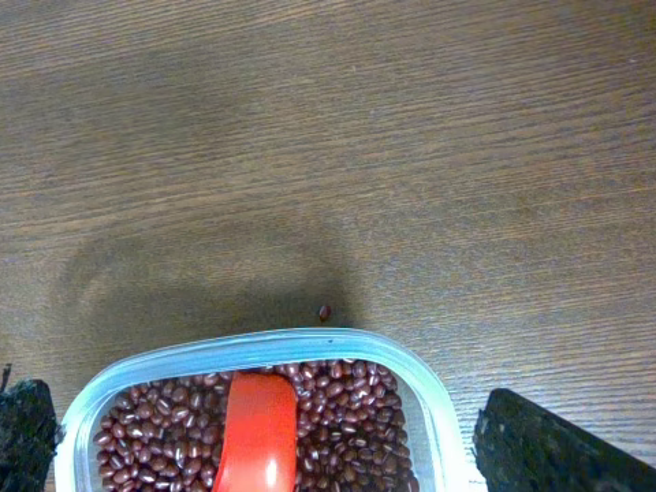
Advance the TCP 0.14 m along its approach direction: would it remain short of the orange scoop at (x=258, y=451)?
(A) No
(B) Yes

(A) No

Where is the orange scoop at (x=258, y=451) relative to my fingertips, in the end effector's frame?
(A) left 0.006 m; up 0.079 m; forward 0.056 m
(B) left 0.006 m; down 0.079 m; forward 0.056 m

(B) left 0.006 m; down 0.079 m; forward 0.056 m

